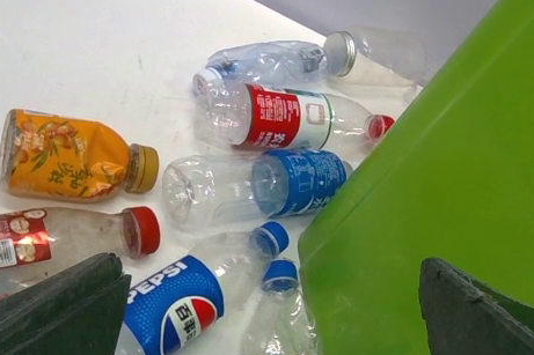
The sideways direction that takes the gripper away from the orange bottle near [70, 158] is right.
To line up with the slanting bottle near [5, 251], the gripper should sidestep left.
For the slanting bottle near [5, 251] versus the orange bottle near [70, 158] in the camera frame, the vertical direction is down.
